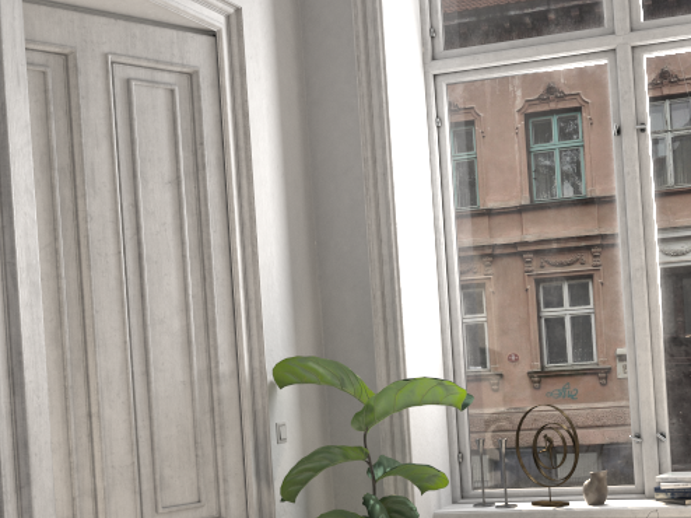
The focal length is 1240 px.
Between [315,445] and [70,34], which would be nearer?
[70,34]

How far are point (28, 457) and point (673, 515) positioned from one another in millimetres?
2576

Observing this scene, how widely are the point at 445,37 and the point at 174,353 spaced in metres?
2.06

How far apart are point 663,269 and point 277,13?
6.21ft

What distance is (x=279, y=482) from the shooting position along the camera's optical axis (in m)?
4.70

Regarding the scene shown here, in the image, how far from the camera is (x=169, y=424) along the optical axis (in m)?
4.32

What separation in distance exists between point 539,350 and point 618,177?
816 mm

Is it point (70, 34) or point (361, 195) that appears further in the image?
point (361, 195)

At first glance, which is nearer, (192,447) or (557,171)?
(192,447)

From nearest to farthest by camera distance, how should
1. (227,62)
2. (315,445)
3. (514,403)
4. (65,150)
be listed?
(65,150) → (227,62) → (315,445) → (514,403)

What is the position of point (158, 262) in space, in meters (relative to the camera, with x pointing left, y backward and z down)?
(0.64, -4.36, 0.02)

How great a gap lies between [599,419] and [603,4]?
5.78ft

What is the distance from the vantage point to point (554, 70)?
5365 millimetres

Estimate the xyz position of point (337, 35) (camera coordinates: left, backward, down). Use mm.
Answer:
(26, -5222, -914)

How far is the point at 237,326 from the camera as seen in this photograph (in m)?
4.52

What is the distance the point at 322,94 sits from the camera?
523 cm

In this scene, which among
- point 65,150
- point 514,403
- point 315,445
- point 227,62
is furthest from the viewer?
point 514,403

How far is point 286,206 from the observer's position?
196 inches

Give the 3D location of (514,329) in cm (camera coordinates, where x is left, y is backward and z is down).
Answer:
(-74, -538, 31)

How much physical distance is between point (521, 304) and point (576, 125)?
80 cm

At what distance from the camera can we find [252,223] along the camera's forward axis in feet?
15.2

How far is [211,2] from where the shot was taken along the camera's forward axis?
454 centimetres

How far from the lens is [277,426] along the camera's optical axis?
4.73 metres
